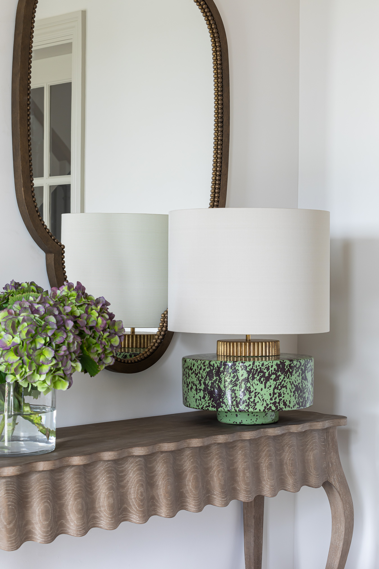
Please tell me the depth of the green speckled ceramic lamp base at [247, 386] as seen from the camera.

Approximately 6.9 feet.

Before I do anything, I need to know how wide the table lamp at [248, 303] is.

Around 1.3 feet, I'd say.

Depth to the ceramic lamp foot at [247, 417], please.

About 7.2 feet.

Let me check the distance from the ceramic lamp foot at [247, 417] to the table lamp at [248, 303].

Roughly 1.1 feet in a straight line.

